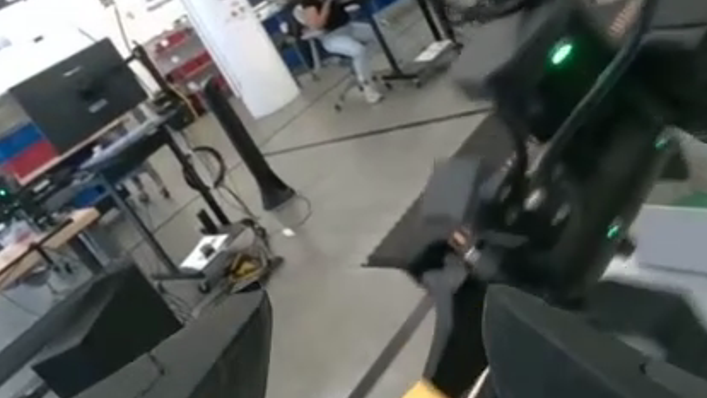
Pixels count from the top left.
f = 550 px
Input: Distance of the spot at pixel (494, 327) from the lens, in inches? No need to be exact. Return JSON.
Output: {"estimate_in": 4}
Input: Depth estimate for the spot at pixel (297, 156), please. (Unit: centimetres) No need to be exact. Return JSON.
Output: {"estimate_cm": 469}
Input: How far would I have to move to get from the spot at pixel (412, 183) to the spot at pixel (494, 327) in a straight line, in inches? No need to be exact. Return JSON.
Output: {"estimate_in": 121}
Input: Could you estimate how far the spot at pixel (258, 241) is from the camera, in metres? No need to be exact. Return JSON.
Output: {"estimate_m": 3.31}
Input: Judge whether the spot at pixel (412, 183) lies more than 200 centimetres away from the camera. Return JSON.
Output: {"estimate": true}
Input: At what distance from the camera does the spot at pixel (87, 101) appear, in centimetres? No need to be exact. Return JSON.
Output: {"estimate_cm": 285}
